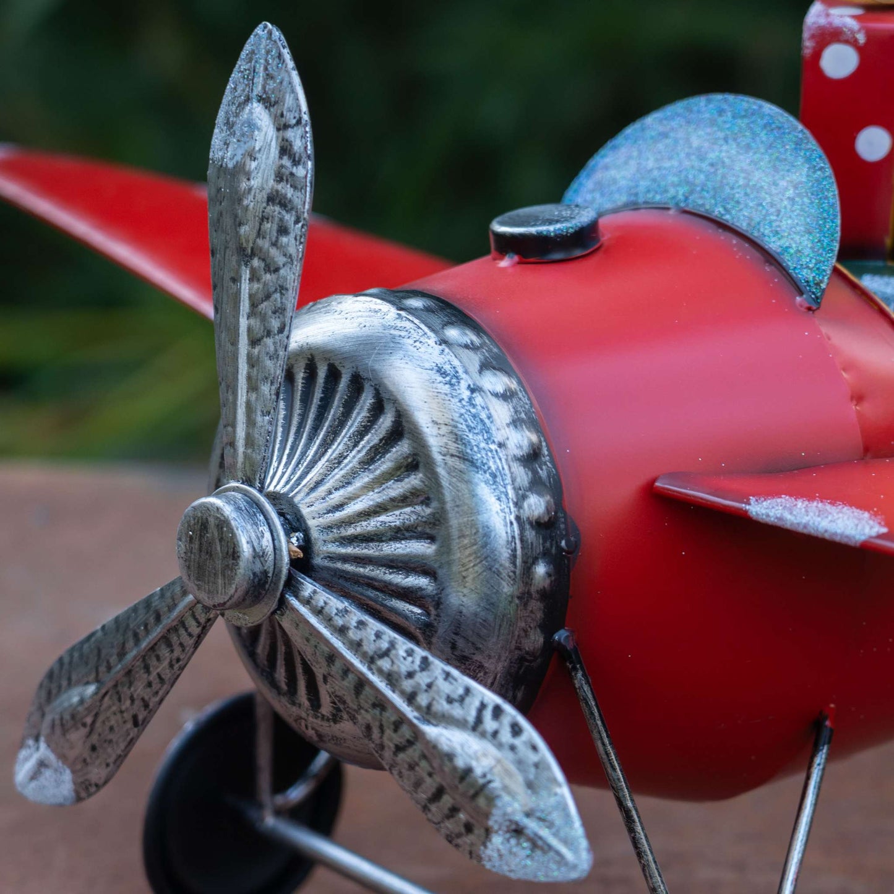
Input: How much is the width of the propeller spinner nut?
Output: About 2.3 cm
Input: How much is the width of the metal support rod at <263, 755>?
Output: About 0.4 cm
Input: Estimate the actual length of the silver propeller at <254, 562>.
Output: About 14.2 cm
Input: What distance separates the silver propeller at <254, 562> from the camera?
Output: About 30.3 cm
